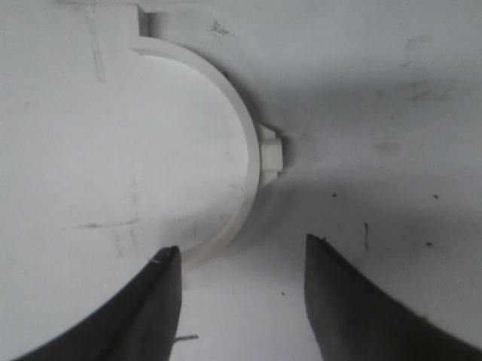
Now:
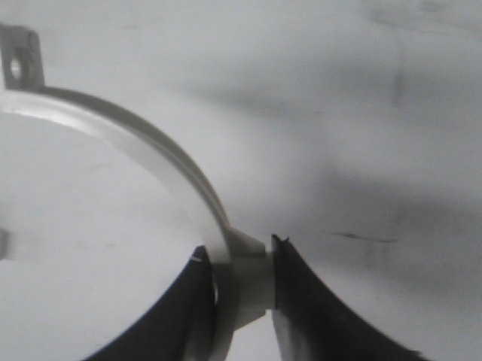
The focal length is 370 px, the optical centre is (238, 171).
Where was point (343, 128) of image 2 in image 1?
[50, 118]
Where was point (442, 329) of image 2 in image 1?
[211, 296]
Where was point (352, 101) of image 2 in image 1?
[49, 89]
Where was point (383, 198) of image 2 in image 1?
[112, 179]
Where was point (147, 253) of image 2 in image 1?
out of view
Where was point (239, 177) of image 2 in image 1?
out of view
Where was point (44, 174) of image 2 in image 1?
out of view
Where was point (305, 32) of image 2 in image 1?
out of view
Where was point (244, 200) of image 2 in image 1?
out of view
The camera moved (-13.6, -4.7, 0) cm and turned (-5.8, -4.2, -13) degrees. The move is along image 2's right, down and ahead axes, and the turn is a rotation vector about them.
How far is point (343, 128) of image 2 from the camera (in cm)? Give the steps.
In image 1: (50, 118)
Lens distortion: small
Corrected for the turn = (50, 118) rotated by (5.8, 4.2, 13) degrees = (99, 44)
Parallax in x = 99 - 343 = -244 px
Pixels from centre = 99 - 238 = -139 px
Depth = (focal length × move right - pixels from centre × move ahead) / parallax = (370 × (-13.6) - (-139) × 0) / (-244) = (-5032 - 0) / (-244) = -5032 / (-244) = 20.6 cm
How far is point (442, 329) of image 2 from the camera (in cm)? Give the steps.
In image 1: (211, 296)
Lens distortion: small
Corrected for the turn = (211, 296) rotated by (5.8, 4.2, 13) degrees = (216, 249)
Parallax in x = 216 - 442 = -226 px
Pixels from centre = 216 - 238 = -22 px
Depth = (focal length × move right - pixels from centre × move ahead) / parallax = (370 × (-13.6) - (-22) × 0) / (-226) = (-5032 - 0) / (-226) = -5032 / (-226) = 22.3 cm
